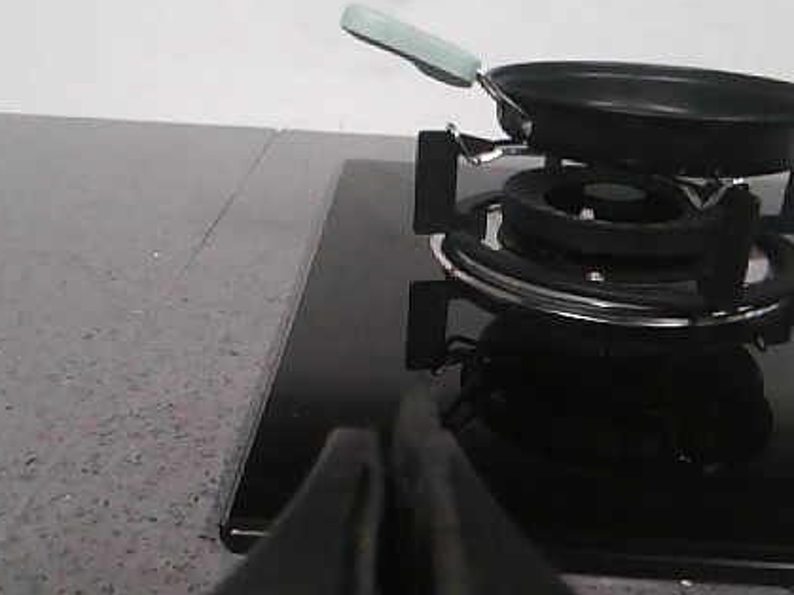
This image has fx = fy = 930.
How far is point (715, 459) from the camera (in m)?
0.306
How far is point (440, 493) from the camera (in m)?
0.099
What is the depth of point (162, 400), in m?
0.332
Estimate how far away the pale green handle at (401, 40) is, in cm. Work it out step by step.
True span ≈ 6.4 cm
Endpoints: (343, 11), (477, 78)
Span in the image = √((477 − 343)² + (78 − 11)²) = 150 px
Distance = focal length × true span / span in the image = 930 × 6.4 / 150 = 39.7 cm
